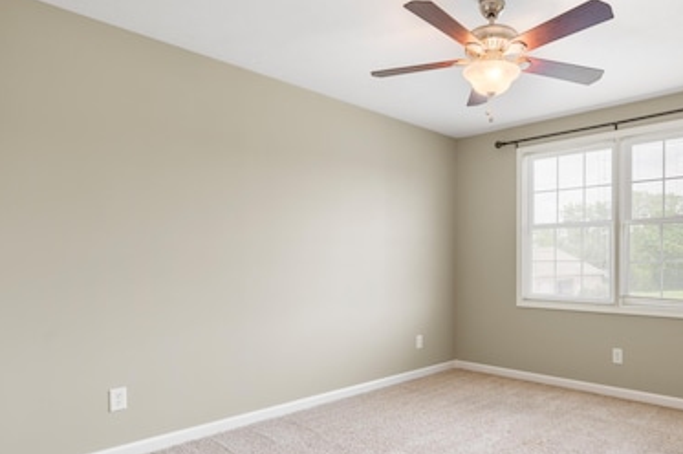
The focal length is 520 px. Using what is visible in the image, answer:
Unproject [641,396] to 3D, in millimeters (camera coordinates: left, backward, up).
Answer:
(-2418, -3745, -1367)

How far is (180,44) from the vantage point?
3.50 m

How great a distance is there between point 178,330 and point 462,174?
318cm

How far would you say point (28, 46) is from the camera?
301 cm

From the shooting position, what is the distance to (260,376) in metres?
3.78

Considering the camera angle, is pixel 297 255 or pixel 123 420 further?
pixel 297 255

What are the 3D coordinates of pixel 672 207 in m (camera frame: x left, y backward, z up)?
(-2.61, -3.70, 0.16)

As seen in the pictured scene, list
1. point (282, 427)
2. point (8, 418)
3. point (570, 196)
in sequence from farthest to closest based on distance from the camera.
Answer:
point (570, 196) → point (282, 427) → point (8, 418)

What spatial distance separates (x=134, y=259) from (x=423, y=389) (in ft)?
8.39

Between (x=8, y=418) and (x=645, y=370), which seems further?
(x=645, y=370)

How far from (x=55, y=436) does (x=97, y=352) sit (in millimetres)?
462

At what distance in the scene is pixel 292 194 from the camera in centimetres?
404

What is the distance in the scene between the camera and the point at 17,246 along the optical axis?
291 cm

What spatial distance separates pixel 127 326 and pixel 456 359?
3.26m

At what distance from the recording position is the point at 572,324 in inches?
168

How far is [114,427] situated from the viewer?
3161mm

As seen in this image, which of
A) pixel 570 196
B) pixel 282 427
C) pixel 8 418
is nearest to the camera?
pixel 8 418

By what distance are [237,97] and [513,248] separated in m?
2.78

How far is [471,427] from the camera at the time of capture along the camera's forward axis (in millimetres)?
3379

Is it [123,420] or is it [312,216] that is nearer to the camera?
[123,420]

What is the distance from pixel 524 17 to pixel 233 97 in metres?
2.00

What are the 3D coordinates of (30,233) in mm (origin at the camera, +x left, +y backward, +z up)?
(1543, -2944, -48)

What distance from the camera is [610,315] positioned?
4.02 m
